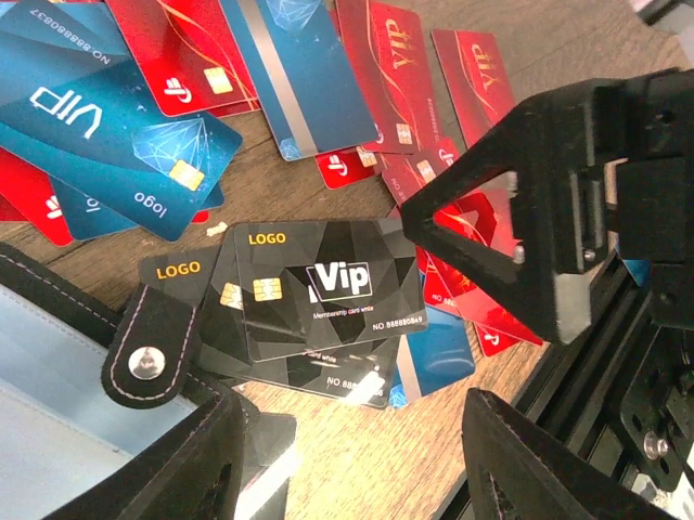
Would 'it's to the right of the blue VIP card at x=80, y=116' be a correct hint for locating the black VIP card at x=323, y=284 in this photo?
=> yes
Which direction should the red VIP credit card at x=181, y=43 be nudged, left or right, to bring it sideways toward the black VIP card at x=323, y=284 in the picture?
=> right
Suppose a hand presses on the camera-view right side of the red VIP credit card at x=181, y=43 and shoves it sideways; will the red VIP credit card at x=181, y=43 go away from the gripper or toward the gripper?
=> away from the gripper
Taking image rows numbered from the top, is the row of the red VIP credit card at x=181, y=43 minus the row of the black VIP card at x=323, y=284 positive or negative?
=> negative
